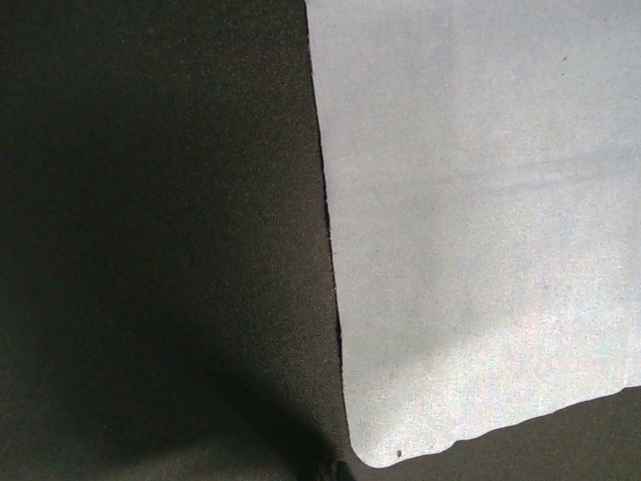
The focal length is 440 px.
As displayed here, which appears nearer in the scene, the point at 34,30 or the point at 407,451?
the point at 34,30

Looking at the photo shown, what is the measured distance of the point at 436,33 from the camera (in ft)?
0.29

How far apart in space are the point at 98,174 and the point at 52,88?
16mm

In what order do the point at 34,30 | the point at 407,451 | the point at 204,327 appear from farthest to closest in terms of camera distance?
1. the point at 407,451
2. the point at 204,327
3. the point at 34,30

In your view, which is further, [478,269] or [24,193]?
[478,269]

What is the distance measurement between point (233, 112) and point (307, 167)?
0.02 meters

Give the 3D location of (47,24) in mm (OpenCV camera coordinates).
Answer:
(-45, -35, 72)

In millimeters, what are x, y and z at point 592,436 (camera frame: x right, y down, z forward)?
(85, 61, 132)

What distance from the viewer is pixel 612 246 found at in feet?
0.37

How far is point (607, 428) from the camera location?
0.13 m

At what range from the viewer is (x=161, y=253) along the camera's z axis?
85mm

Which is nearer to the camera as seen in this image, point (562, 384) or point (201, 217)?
point (201, 217)

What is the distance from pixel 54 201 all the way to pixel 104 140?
1.4 centimetres

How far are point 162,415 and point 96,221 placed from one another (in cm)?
4.4

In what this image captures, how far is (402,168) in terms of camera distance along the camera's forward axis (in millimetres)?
93

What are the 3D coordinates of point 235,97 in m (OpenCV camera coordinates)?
(-0.016, -0.027, 0.082)

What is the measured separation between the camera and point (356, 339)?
0.10 m

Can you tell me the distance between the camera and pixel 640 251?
0.384 feet

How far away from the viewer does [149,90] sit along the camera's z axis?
0.08 m

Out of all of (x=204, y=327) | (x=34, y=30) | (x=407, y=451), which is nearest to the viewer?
(x=34, y=30)

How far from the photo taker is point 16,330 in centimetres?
8.2

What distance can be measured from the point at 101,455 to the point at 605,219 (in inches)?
5.22

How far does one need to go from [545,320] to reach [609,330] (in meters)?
0.02
